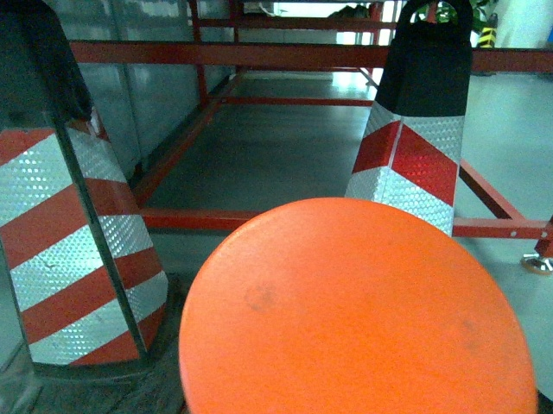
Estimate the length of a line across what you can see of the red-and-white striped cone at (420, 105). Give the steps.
Real span ≈ 12.7 cm
Edge pixels: (377, 92), (463, 119)
Span in pixels = sqrt((463 - 377)^2 + (119 - 92)^2) = 90 px
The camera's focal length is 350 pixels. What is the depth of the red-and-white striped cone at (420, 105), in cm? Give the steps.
Distance from the camera = focal length * real span / span in pixels = 350 * 12.7 / 90 = 49.4 cm
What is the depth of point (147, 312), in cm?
62.6
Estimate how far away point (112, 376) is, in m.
0.609
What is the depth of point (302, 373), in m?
0.074
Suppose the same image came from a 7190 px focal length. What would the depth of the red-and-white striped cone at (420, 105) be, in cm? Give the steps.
Distance from the camera = focal length * real span / span in pixels = 7190 * 12.7 / 90 = 1014.6 cm
